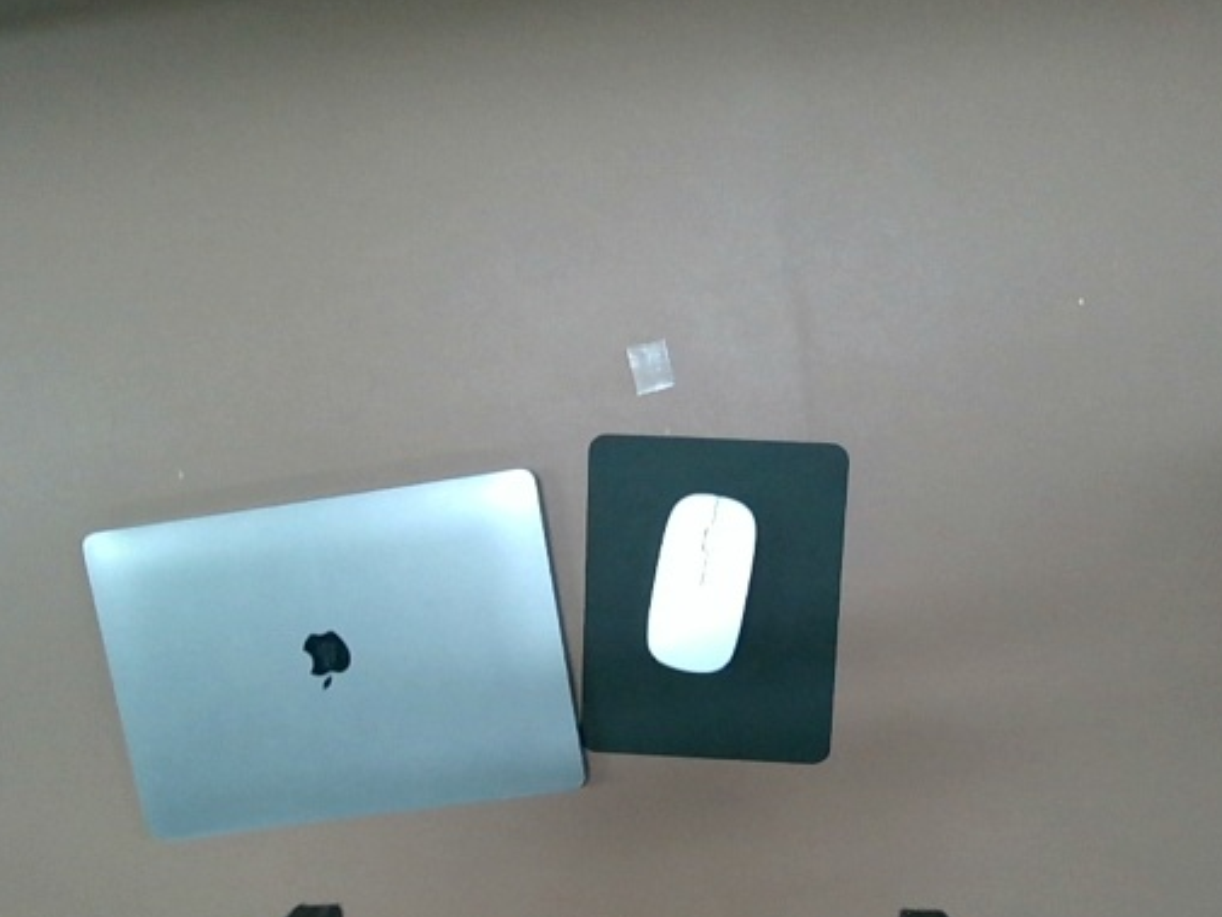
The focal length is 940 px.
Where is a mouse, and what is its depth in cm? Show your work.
Position in the image: (700, 596)
Edge pixels: (684, 671), (718, 498)
Size in the image = sqrt((718 - 684)^2 + (671 - 498)^2) = 176 px
Real size: about 11.2 cm
Distance from the camera = focal length * real size / size in the image = 940 * 11.2 / 176 = 59.8 cm
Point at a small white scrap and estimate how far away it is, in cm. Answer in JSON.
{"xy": [644, 359], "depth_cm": 58.4}
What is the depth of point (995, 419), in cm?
57.9
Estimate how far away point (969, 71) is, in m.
0.552
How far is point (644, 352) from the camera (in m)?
0.584
